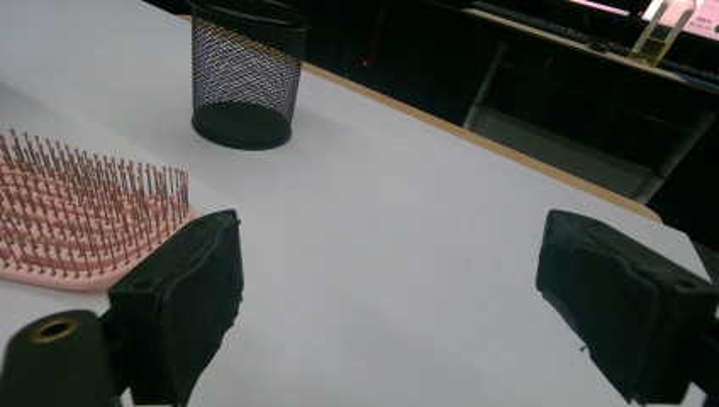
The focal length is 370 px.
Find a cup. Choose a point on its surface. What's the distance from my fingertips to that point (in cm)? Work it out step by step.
Where the fingertips would meet: at (388, 225), depth ≈ 11.2 cm
Cup: at (246, 77), depth ≈ 26.1 cm
Forward = object depth - fingertip depth = 26.1 - 11.2 = 14.9 cm
Right of the fingertips ≈ -8.8 cm
Down from the fingertips ≈ -9.6 cm
Distance = sqrt(forward^2 + right^2 + down^2) = sqrt(14.9^2 + (-8.8)^2 + (-9.6)^2) = 19.8 cm
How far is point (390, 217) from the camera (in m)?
0.265
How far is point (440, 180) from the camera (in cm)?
33.1
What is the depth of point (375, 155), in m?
0.341
